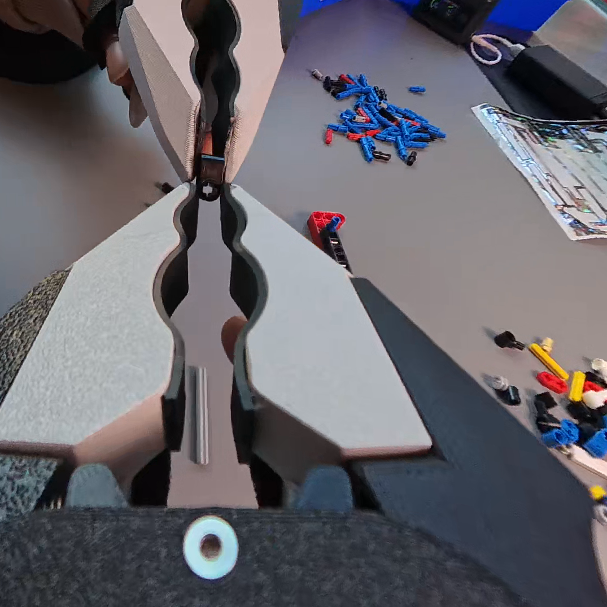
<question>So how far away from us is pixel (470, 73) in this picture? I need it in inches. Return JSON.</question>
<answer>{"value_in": 20.4}</answer>
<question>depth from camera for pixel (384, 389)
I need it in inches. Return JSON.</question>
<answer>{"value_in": 3.1}</answer>
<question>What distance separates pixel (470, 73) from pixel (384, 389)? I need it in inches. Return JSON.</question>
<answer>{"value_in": 21.4}</answer>
